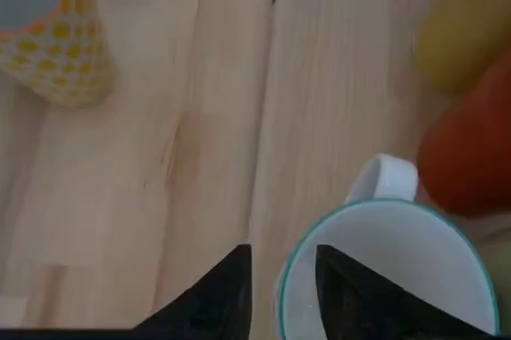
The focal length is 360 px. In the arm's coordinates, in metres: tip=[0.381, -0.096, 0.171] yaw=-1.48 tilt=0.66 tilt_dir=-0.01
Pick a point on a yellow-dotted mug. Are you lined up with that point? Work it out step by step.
Yellow-dotted mug: at (39, 37)
Where the gripper would land, going straight down: (258, 294)
Error right in the picture ≈ -0.132 m
Error up in the picture ≈ 0.140 m
Picture right, in the arm's axes = (cos(yaw), sin(yaw)) = (cos(-1.48), sin(-1.48)) = (0.091, -0.996)
Picture up, in the arm's axes = (-sin(yaw), cos(yaw)) = (0.996, 0.091)
Move = error right × picture right + error up × picture up = -0.132 × (0.091, -0.996) + 0.140 × (0.996, 0.091) = (0.127, 0.144) m
New position = tip + move = (0.381, -0.096) + (0.127, 0.144) = (0.508, 0.048) m
Distance to move = √(0.127² + 0.144²) = 0.192 m
Lined up (within 0.02 m)? 0.192 ≥ 0.02, so no
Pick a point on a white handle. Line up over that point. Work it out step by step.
White handle: at (386, 181)
Where the gripper would land, going straight down: (258, 294)
Error right in the picture ≈ 0.050 m
Error up in the picture ≈ 0.042 m
Picture right, in the arm's axes = (cos(yaw), sin(yaw)) = (cos(-1.48), sin(-1.48)) = (0.091, -0.996)
Picture up, in the arm's axes = (-sin(yaw), cos(yaw)) = (0.996, 0.091)
Move = error right × picture right + error up × picture up = 0.050 × (0.091, -0.996) + 0.042 × (0.996, 0.091) = (0.046, -0.046) m
New position = tip + move = (0.381, -0.096) + (0.046, -0.046) = (0.427, -0.142) m
Distance to move = √(0.046² + (-0.046)²) = 0.065 m
Lined up before the move (within 0.02 m)? 0.065 ≥ 0.02, so no
